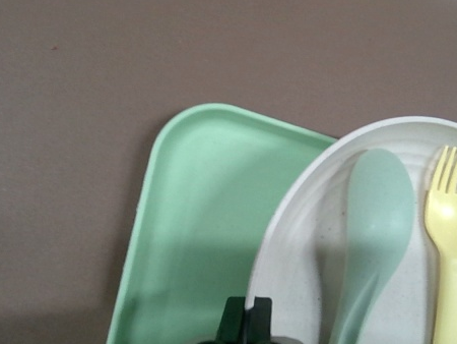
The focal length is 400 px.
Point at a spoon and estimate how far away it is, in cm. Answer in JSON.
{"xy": [379, 193], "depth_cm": 18.8}
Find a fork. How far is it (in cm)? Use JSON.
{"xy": [445, 213], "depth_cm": 21.2}
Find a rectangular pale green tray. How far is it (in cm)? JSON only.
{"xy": [223, 165], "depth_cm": 20.6}
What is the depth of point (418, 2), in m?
0.274
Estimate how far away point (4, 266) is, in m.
0.168
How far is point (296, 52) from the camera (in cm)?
23.4
